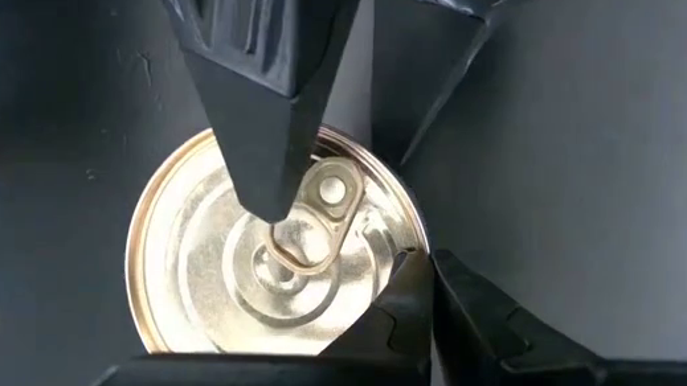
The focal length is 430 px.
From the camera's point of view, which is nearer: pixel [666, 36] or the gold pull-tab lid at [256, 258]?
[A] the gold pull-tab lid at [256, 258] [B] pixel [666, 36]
[A] the gold pull-tab lid at [256, 258]
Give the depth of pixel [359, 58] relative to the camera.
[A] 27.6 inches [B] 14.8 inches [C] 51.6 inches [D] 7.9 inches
[D] 7.9 inches
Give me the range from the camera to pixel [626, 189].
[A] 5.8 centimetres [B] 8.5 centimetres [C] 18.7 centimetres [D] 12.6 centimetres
[C] 18.7 centimetres
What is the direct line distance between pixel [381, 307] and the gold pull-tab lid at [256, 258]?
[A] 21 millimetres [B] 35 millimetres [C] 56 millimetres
[C] 56 millimetres
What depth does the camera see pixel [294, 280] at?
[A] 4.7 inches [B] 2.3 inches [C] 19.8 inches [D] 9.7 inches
[A] 4.7 inches
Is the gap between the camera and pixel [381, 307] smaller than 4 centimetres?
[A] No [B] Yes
[A] No
